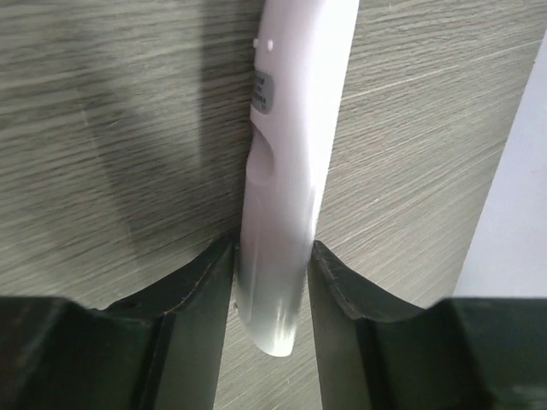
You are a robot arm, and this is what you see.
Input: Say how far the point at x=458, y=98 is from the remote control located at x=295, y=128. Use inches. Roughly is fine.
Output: 7 inches
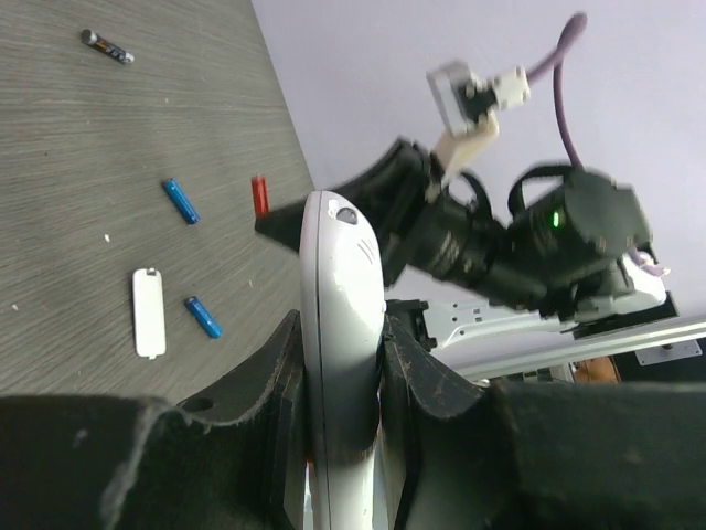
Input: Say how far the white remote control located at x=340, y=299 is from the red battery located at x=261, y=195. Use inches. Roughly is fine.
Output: 9 inches
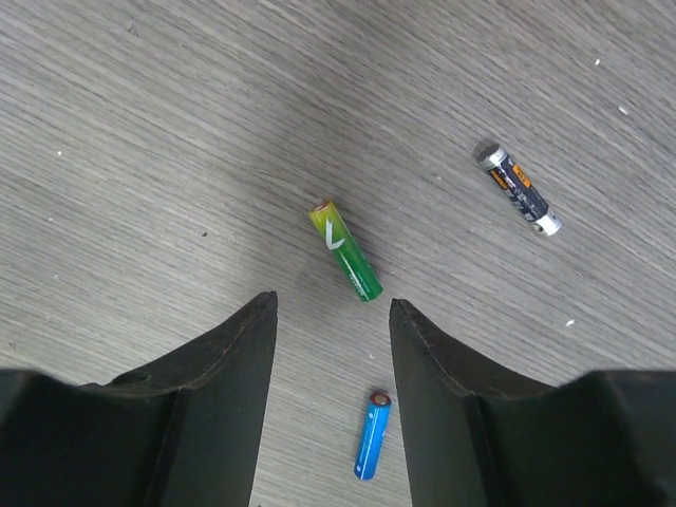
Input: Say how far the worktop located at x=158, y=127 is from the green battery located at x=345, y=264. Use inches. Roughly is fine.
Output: 3 inches
